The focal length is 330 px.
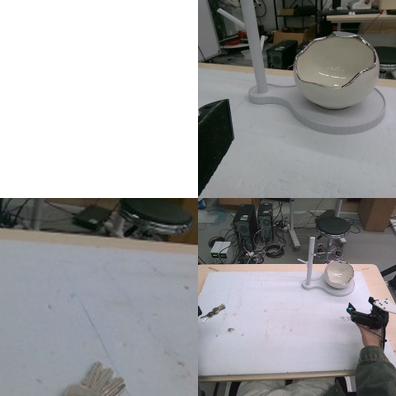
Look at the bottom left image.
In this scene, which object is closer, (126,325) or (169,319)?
(126,325)

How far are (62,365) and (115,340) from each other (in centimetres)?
5.8

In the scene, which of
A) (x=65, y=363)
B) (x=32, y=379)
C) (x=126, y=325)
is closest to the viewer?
(x=32, y=379)

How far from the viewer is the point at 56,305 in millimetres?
293

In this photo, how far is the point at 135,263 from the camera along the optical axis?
0.416 metres

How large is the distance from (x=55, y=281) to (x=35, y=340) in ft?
0.308

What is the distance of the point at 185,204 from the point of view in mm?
2252

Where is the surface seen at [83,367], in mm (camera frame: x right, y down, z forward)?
(-12, 52, 239)

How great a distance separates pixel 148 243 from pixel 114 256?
13.6cm

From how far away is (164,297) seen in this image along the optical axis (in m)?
0.362

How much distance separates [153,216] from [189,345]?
3.541 ft

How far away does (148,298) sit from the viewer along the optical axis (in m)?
0.351

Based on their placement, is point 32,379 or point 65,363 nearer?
point 32,379

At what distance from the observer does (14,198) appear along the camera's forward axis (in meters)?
2.314

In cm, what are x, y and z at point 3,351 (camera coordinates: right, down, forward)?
(-6.9, 3.9, 22.9)

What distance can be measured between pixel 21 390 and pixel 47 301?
106 mm

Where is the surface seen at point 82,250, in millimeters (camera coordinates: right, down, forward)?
(-22, -58, 409)

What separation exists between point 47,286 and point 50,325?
2.38 inches

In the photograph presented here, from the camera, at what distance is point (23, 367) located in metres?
0.222

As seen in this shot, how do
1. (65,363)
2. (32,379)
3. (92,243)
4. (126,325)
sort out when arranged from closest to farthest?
(32,379), (65,363), (126,325), (92,243)

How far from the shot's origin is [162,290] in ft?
1.221

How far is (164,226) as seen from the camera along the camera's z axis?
1.304 meters

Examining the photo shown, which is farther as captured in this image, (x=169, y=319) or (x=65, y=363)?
(x=169, y=319)
